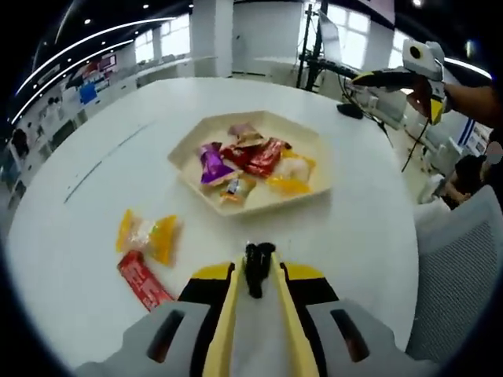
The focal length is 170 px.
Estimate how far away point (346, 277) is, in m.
0.132
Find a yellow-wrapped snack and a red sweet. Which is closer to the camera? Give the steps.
Yellow-wrapped snack: at (288, 180), depth ≈ 18.2 cm
Red sweet: at (147, 288), depth ≈ 10.1 cm
Comparison: 10.1 < 18.2
Closer to the camera: red sweet
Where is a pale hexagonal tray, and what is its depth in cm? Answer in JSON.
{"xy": [212, 129], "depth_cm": 25.9}
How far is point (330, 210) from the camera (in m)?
0.185
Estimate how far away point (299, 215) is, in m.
0.178
